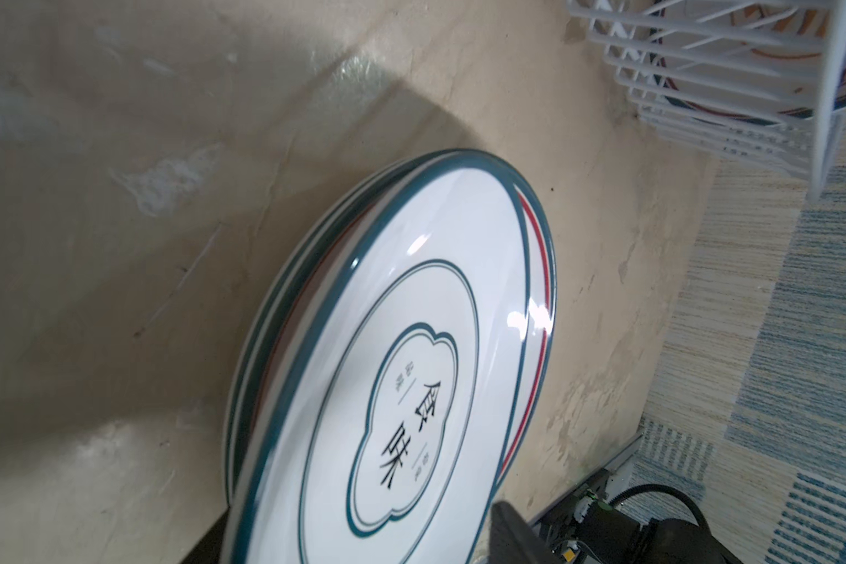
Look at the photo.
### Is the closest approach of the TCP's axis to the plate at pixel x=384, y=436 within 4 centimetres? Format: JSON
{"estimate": true}

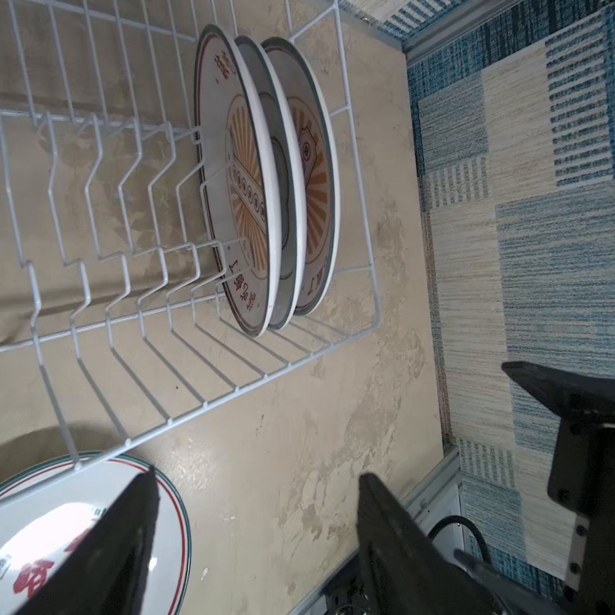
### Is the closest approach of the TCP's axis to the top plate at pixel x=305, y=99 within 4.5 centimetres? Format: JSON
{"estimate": false}

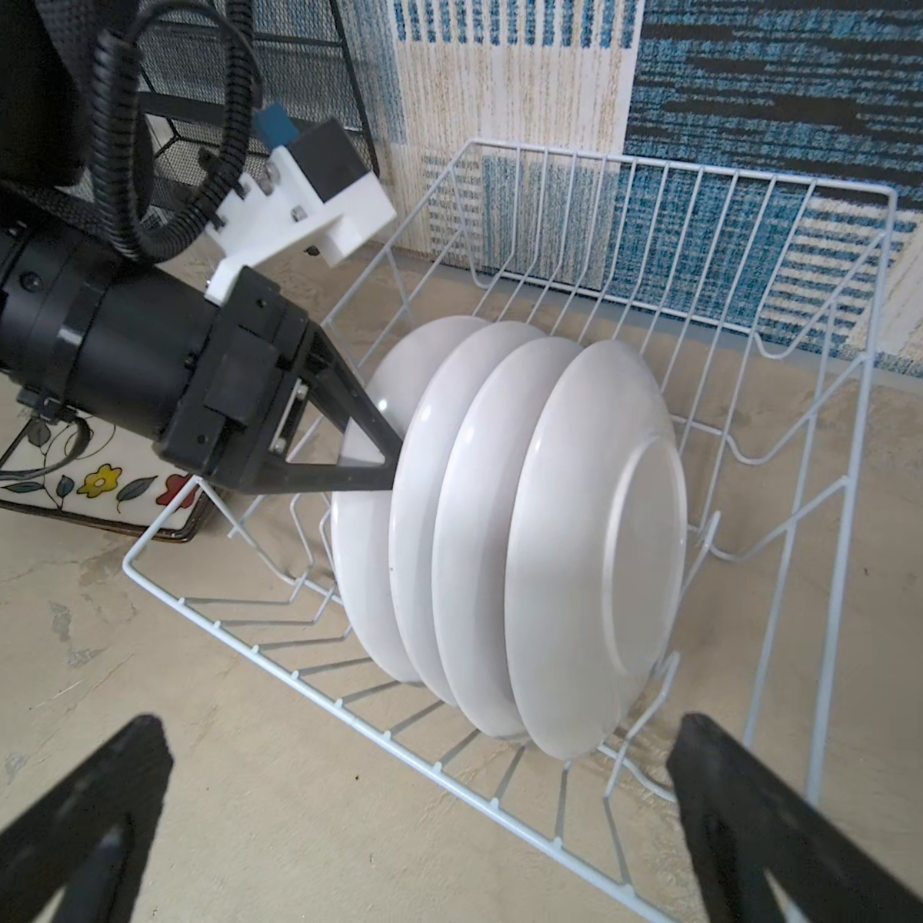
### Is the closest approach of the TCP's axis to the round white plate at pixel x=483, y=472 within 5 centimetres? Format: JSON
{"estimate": true}

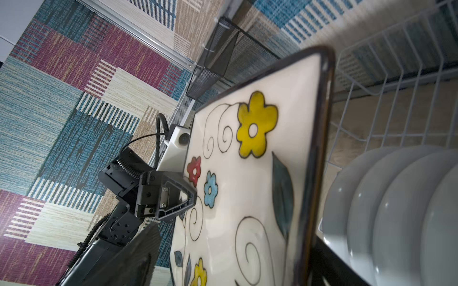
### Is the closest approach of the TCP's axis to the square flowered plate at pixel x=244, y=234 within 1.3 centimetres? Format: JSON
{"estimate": false}

